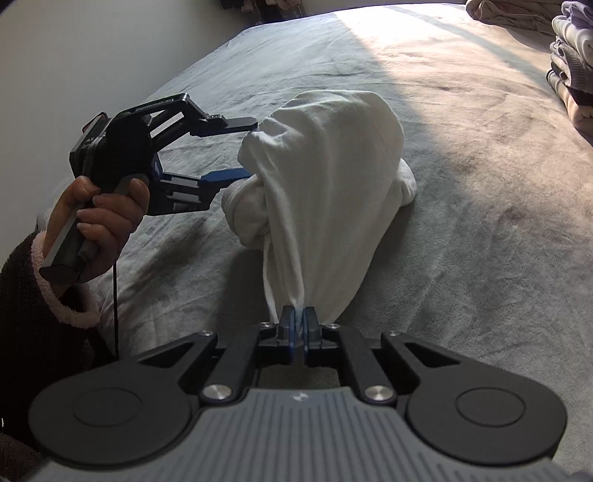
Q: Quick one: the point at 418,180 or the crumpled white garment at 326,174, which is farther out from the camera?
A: the point at 418,180
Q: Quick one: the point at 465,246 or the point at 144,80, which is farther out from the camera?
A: the point at 144,80
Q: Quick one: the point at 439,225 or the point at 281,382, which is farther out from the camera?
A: the point at 439,225
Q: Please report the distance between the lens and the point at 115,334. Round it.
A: 24 cm
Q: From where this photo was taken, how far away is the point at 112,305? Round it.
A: 27 cm
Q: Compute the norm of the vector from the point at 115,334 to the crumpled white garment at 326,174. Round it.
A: 27 cm
